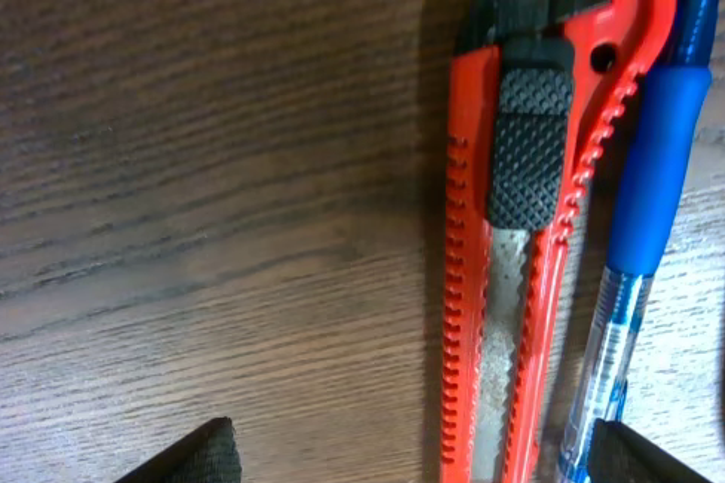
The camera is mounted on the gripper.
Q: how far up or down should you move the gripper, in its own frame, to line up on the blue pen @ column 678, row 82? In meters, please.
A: In the end effector's frame, the vertical correction needed to align with the blue pen @ column 678, row 82 is 0.065 m up.
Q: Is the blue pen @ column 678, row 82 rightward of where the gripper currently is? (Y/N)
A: Y
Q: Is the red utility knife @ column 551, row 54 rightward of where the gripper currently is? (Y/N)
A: Y
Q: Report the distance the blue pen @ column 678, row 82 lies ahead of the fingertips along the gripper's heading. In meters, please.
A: 0.021 m ahead.
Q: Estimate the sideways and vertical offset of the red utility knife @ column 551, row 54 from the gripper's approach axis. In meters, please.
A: It's 0.024 m to the right and 0.070 m up.
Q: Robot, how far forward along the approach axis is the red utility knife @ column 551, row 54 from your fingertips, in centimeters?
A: 2.0 cm.
